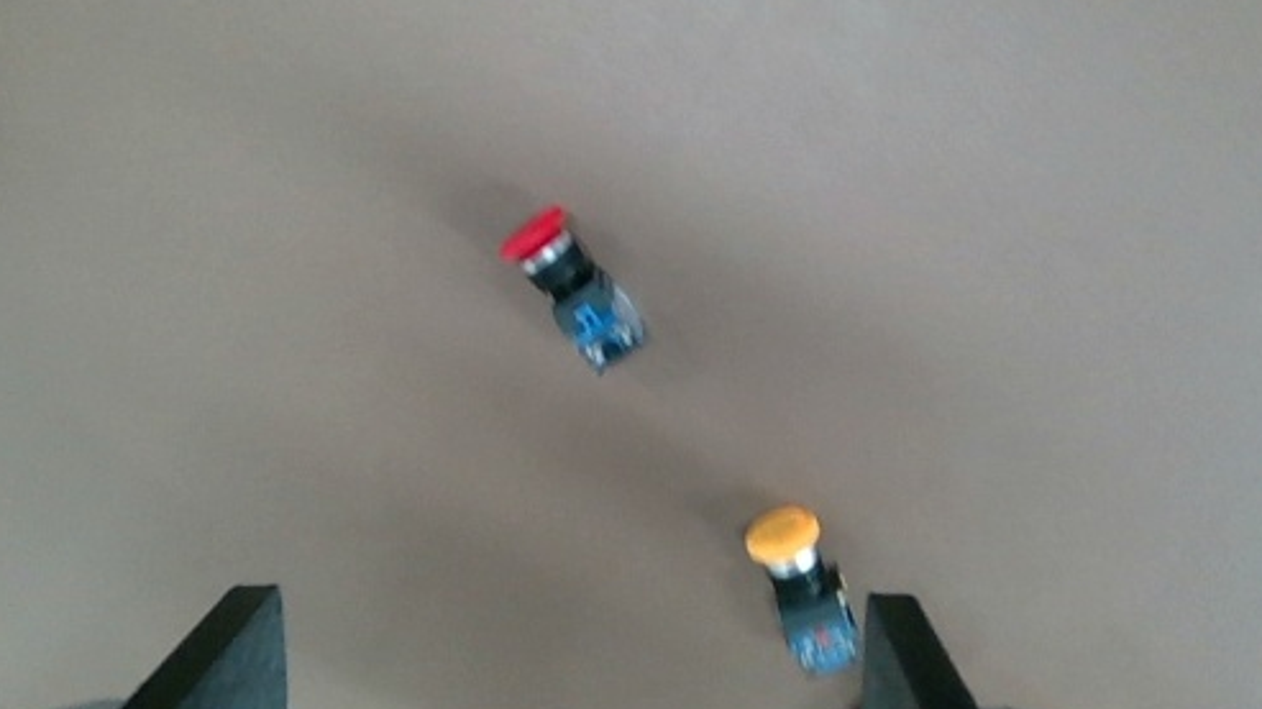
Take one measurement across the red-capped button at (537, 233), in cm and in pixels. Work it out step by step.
Real size ≈ 3.7 cm
Edge pixels: (503, 258), (565, 213)
Size in the image = √((565 − 503)² + (258 − 213)²) = 77 px
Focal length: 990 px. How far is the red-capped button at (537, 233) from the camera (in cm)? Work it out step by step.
Distance from the camera = focal length × real size / size in the image = 990 × 3.7 / 77 = 47.6 cm
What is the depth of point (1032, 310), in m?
0.50
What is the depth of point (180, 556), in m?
0.55
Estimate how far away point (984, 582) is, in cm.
52.8
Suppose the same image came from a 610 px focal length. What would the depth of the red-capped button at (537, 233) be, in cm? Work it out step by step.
Distance from the camera = focal length × real size / size in the image = 610 × 3.7 / 77 = 29.3 cm
